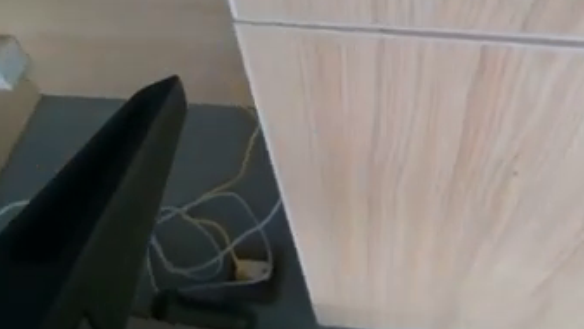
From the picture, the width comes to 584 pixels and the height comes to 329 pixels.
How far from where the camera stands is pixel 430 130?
489 mm

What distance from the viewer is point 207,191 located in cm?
122.7

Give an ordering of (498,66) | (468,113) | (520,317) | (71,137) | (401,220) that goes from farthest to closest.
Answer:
(71,137) → (520,317) → (401,220) → (468,113) → (498,66)

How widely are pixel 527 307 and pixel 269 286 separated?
0.48m

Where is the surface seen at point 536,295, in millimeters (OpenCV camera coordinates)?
(367, 197, 829)

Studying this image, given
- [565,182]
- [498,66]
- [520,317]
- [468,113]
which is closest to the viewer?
[498,66]

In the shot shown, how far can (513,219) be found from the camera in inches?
24.92

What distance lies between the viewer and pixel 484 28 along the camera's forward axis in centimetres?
35.5

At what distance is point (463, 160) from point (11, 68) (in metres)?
1.14

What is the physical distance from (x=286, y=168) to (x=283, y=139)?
0.06 m

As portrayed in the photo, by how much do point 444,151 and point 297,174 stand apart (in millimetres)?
157

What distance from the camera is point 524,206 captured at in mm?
602

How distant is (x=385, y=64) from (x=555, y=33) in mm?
120

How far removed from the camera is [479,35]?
0.36 meters

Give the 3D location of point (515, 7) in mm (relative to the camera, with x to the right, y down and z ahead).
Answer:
(139, -98, 332)

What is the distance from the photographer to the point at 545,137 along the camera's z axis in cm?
47.4

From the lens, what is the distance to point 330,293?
935 mm

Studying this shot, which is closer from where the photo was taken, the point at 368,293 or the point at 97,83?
the point at 368,293

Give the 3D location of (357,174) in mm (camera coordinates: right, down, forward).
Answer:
(69, 9, 586)

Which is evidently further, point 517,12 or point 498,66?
point 498,66

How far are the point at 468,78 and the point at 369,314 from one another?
687mm

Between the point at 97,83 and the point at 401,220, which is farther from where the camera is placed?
the point at 97,83

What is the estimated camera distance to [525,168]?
0.53 m
